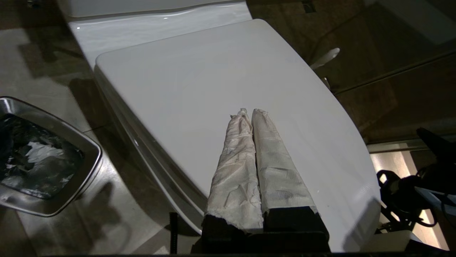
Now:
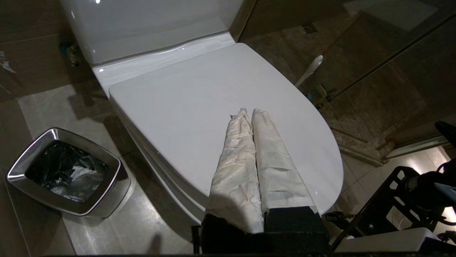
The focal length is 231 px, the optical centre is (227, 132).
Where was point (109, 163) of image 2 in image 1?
[85, 149]
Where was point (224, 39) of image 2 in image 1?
[240, 10]
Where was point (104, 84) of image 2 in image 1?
[87, 48]
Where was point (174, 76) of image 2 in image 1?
[182, 52]
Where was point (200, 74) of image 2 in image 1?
[213, 53]
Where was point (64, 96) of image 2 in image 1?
[12, 43]
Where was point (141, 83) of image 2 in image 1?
[140, 56]
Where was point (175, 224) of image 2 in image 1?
[152, 210]
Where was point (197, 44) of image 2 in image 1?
[209, 11]
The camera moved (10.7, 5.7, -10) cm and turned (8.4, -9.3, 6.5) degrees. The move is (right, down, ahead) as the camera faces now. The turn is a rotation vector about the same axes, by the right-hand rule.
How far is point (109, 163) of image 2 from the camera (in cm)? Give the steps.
Match in image 1: (85, 149)
Lens distortion: small
Corrected for the turn = (85, 149) rotated by (-8.4, 9.3, -6.5) degrees = (134, 194)
Parallax in y = 194 - 163 = 31 px
Pixels from centre = 194 - 132 = 62 px
Depth = (focal length * move down - pixels from centre * move ahead) / parallax = (231 * 5.7 - 62 * (-10)) / 31 = (1316.7 - (-620)) / 31 = 1936.7 / 31 = 62.5 cm
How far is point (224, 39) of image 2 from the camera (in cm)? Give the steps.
Match in image 1: (240, 10)
Lens distortion: small
Corrected for the turn = (240, 10) rotated by (-8.4, 9.3, -6.5) degrees = (265, 46)
Parallax in x = 265 - 224 = 41 px
Pixels from centre = 265 - 227 = 38 px
Depth = (focal length * move right - pixels from centre * move ahead) / parallax = (231 * 10.7 - 38 * (-10)) / 41 = (2471.7 - (-380)) / 41 = 2851.7 / 41 = 69.6 cm
